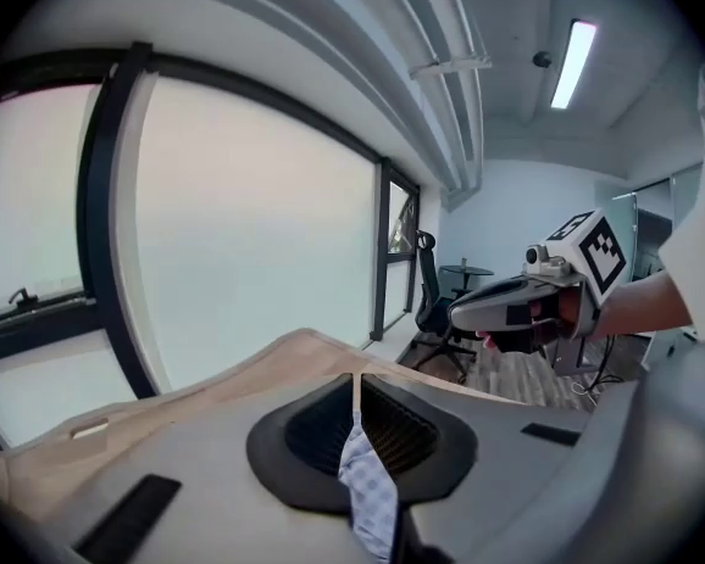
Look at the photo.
Query: What depth would a depth sensor at the camera report for the spot at 434,362? In m, please.
Result: Approx. 1.60 meters.
Query: Is the spot at 387,353 set back farther from the camera than the spot at 236,229?
Result: Yes.
Query: What's the depth of the spot at 479,217 in this frame? In m, please.
Result: Approx. 2.50 meters.
Query: Which one is less deep in the scene, the spot at 384,127 or the spot at 364,149?
Result: The spot at 384,127.
Query: Distance of the spot at 438,225 from the lens? In m, please.
Result: Approx. 2.22 meters.
